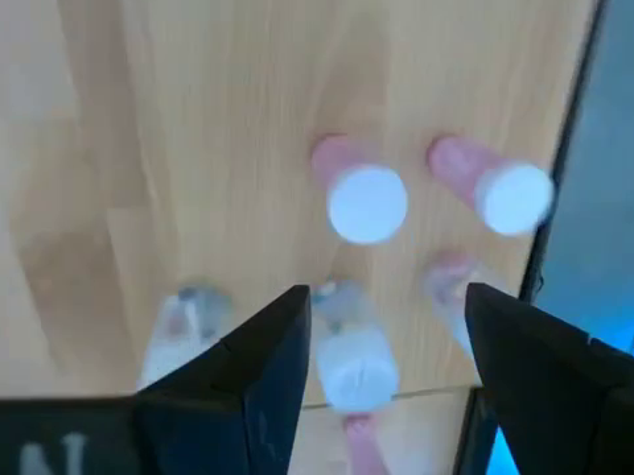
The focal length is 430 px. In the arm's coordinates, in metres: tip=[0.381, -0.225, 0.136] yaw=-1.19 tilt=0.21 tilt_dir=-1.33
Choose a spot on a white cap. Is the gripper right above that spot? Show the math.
White cap: pixel (366, 197)
Where the gripper would land: (356, 250)
Error right in the image ≈ 0.003 m
Error up in the image ≈ 0.018 m
Image right, in the arm's axes = (cos(yaw), sin(yaw)) = (cos(-1.19), sin(-1.19)) = (0.372, -0.928)
Image up, in the arm's axes = (-sin(yaw), cos(yaw)) = (0.928, 0.372)
Move = error right * image right + error up * image up = 0.003 * (0.372, -0.928) + 0.018 * (0.928, 0.372) = (0.018, 0.004) m
New position = tip + move = (0.381, -0.225) + (0.018, 0.004) = (0.399, -0.221) m
Length of the move = sqrt(0.018^2 + 0.004^2) = 0.018 m
Lined up (within 0.02 m)? 0.018 < 0.02, so yes
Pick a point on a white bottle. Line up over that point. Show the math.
White bottle: pixel (354, 358)
Where the gripper would land: (356, 250)
Error right in the image ≈ 0.001 m
Error up in the image ≈ -0.048 m
Image right, in the arm's axes = (cos(yaw), sin(yaw)) = (cos(-1.19), sin(-1.19)) = (0.372, -0.928)
Image up, in the arm's axes = (-sin(yaw), cos(yaw)) = (0.928, 0.372)
Move = error right * image right + error up * image up = 0.001 * (0.372, -0.928) + (-0.048) * (0.928, 0.372) = (-0.044, -0.019) m
New position = tip + move = (0.381, -0.225) + (-0.044, -0.019) = (0.337, -0.244) m
Length of the move = sqrt((-0.044)^2 + (-0.019)^2) = 0.048 m
Already lined up (within 0.02 m)? 0.048 >= 0.02, so no
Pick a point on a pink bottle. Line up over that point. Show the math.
Pink bottle: pixel (501, 185)
Where the gripper would land: (356, 250)
Error right in the image ≈ 0.049 m
Error up in the image ≈ 0.020 m
Image right, in the arm's axes = (cos(yaw), sin(yaw)) = (cos(-1.19), sin(-1.19)) = (0.372, -0.928)
Image up, in the arm's axes = (-sin(yaw), cos(yaw)) = (0.928, 0.372)
Move = error right * image right + error up * image up = 0.049 * (0.372, -0.928) + 0.020 * (0.928, 0.372) = (0.037, -0.038) m
New position = tip + move = (0.381, -0.225) + (0.037, -0.038) = (0.418, -0.263) m
Length of the move = sqrt(0.037^2 + (-0.038)^2) = 0.053 m
Already lined up (within 0.02 m)? 0.053 >= 0.02, so no
